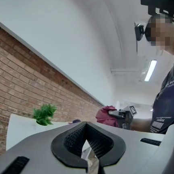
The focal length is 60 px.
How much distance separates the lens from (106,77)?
2093 millimetres

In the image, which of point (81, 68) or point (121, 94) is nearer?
point (81, 68)

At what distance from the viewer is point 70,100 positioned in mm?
1046

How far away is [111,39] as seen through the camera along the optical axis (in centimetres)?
159.6

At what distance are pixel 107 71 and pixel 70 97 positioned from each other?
1676mm

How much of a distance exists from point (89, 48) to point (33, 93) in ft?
4.08

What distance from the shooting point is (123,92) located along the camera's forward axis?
3423 millimetres

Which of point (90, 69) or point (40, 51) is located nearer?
point (40, 51)

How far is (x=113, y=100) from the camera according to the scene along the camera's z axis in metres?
3.44

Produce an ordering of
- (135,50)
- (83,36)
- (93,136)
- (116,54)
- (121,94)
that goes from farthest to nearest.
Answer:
1. (121,94)
2. (116,54)
3. (135,50)
4. (83,36)
5. (93,136)

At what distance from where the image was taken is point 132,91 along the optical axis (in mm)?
3154

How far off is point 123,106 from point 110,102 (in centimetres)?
127.4

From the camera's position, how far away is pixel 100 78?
170.3 cm

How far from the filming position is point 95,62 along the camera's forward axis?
4.591ft

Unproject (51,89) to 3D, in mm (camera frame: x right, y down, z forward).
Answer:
(-482, 22, 771)

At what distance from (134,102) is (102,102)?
2.42m

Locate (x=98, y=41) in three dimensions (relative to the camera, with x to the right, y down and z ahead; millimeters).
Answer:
(290, -1205, 1434)

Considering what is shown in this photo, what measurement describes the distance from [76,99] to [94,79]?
2.022 ft

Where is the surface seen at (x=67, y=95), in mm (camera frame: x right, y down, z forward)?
(-323, 135, 1005)

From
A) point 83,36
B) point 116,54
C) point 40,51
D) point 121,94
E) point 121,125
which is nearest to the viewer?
point 121,125

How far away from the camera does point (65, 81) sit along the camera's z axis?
0.94m

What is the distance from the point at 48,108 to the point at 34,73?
45.8cm

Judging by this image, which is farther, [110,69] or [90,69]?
[110,69]
